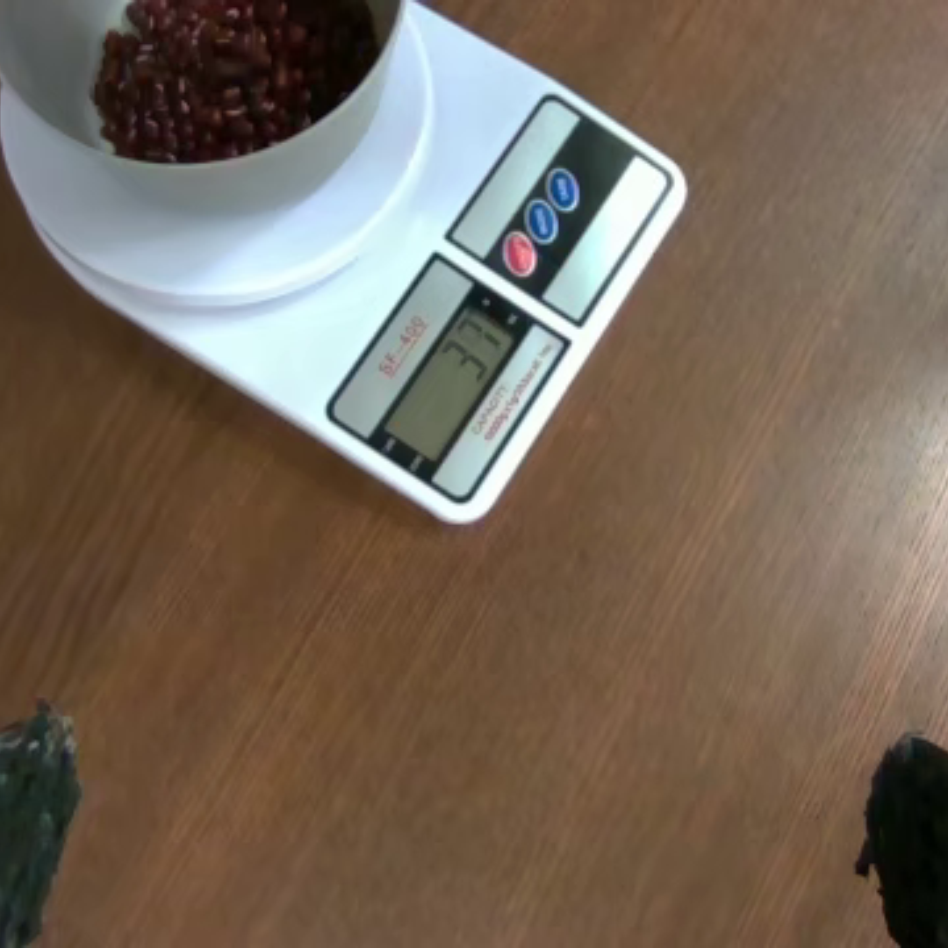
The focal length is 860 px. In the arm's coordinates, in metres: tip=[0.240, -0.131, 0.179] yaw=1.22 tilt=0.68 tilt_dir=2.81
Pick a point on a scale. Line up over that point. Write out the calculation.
Scale: at (398, 306)
Going straight down, the gripper lands at: (490, 706)
Error right in the picture ≈ -0.032 m
Error up in the picture ≈ 0.130 m
Picture right, in the arm's axes = (cos(yaw), sin(yaw)) = (cos(1.22), sin(1.22)) = (0.344, 0.939)
Picture up, in the arm's axes = (-sin(yaw), cos(yaw)) = (-0.939, 0.344)
Move = error right × picture right + error up × picture up = -0.032 × (0.344, 0.939) + 0.130 × (-0.939, 0.344) = (-0.133, 0.015) m
Target = tip + move = (0.240, -0.131) + (-0.133, 0.015) = (0.107, -0.116) m
Length of the move = √((-0.133)² + 0.015²) = 0.134 m
Already lined up (within 0.02 m)? 0.134 ≥ 0.02, so no
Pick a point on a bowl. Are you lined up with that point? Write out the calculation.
Bowl: at (38, 38)
Going straight down, the gripper lands at: (490, 706)
Error right in the picture ≈ -0.136 m
Error up in the picture ≈ 0.195 m
Picture right, in the arm's axes = (cos(yaw), sin(yaw)) = (cos(1.22), sin(1.22)) = (0.344, 0.939)
Picture up, in the arm's axes = (-sin(yaw), cos(yaw)) = (-0.939, 0.344)
Move = error right × picture right + error up × picture up = -0.136 × (0.344, 0.939) + 0.195 × (-0.939, 0.344) = (-0.230, -0.061) m
Target = tip + move = (0.240, -0.131) + (-0.230, -0.061) = (0.010, -0.192) m
Length of the move = √((-0.230)² + (-0.061)²) = 0.238 m
Lined up (within 0.02 m)? 0.238 ≥ 0.02, so no
